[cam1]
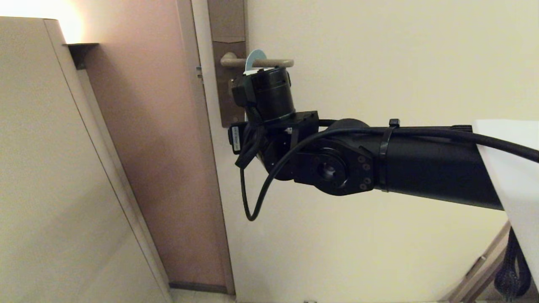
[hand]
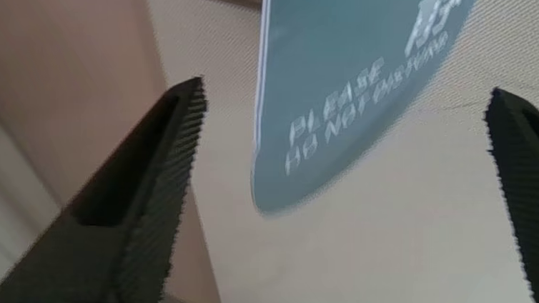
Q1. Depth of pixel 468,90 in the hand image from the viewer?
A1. 17.7 centimetres

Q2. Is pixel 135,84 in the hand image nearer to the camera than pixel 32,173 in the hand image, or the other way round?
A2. pixel 135,84 in the hand image

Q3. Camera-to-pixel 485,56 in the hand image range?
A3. 16.3 centimetres

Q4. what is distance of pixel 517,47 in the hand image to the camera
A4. 15.2 centimetres

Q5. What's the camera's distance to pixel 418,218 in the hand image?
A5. 25.7 centimetres

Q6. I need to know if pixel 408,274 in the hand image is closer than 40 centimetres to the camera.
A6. yes

